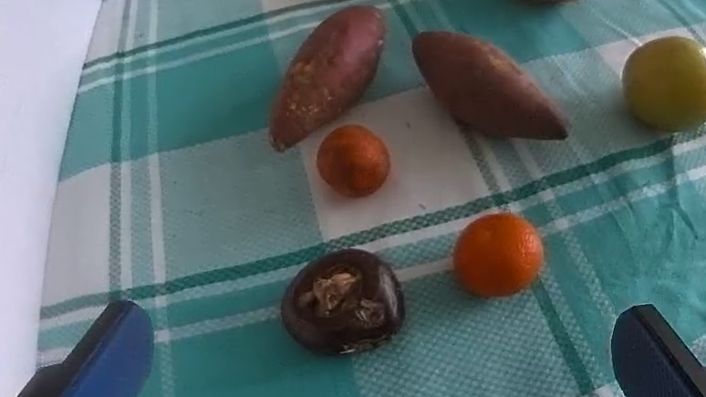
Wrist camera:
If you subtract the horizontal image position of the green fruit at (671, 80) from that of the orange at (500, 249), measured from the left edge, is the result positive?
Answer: No
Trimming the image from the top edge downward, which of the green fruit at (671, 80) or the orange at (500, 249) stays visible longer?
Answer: The orange
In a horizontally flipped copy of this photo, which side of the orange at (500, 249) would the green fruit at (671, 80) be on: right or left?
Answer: Left
